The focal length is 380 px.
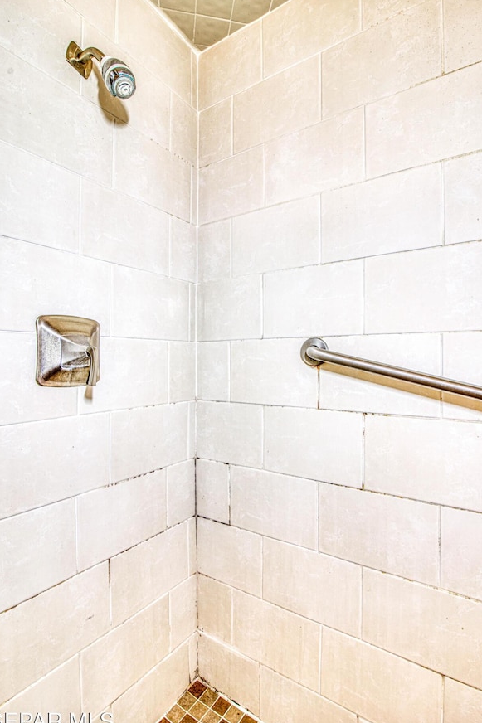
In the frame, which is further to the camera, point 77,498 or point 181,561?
point 181,561

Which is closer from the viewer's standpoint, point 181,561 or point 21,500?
point 21,500

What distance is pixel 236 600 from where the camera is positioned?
1.10 meters

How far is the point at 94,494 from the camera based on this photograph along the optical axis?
35.3 inches

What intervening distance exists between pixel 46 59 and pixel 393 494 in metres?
1.19

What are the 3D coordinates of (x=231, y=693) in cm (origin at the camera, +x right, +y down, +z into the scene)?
(-3, 95, 111)

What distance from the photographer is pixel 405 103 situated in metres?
0.84

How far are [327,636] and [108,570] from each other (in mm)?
559

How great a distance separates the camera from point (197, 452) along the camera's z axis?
3.88ft

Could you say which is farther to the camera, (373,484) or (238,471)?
(238,471)

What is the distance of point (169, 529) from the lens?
3.60ft

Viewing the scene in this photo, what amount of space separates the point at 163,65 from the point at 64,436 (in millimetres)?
1021

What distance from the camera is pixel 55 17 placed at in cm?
82

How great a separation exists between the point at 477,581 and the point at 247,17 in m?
1.49

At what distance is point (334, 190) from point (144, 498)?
92cm

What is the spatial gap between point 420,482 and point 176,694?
3.08 feet

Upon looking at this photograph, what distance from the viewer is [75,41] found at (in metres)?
0.86

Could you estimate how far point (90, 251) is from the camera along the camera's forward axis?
0.89 meters

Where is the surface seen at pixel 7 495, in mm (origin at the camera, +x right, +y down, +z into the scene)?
(-446, 257, 747)

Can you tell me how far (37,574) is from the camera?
791 millimetres

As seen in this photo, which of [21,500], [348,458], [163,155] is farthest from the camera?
[163,155]

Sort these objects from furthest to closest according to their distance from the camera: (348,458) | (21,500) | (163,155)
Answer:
(163,155) > (348,458) > (21,500)

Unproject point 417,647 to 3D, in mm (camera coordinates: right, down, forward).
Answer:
(387, 624, 832)
